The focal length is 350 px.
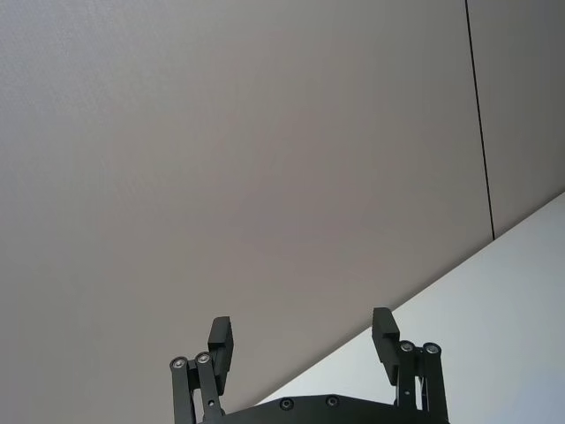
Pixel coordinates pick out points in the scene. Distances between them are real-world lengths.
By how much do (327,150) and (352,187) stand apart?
0.191ft

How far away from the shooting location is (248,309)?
1.229ft

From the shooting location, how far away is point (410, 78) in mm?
446

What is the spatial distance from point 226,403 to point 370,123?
14.18 inches

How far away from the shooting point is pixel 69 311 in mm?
293

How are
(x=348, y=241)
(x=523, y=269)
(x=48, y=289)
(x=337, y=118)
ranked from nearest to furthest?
(x=48, y=289)
(x=337, y=118)
(x=348, y=241)
(x=523, y=269)

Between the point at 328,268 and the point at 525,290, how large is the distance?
0.840 ft

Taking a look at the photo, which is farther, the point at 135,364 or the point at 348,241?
the point at 348,241

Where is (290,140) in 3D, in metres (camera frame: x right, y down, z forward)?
(0.007, -0.071, 0.376)

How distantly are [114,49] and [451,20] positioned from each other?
42.8cm

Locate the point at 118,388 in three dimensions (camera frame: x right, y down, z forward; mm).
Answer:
(-153, 167, 318)

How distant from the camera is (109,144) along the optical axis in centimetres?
29.4

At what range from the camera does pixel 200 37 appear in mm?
319

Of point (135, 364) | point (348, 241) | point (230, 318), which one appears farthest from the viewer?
point (348, 241)

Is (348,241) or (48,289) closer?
(48,289)

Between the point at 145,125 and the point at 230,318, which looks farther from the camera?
the point at 230,318

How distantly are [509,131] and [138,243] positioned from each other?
1.897 feet

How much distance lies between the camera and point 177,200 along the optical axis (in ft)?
1.070

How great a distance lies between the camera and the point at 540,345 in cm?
35.4

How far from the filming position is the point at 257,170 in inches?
14.25

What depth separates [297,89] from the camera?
37.2cm

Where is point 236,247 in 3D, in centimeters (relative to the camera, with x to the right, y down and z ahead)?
(-4.9, 4.2, 36.0)

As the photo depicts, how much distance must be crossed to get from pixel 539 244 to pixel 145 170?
561 millimetres
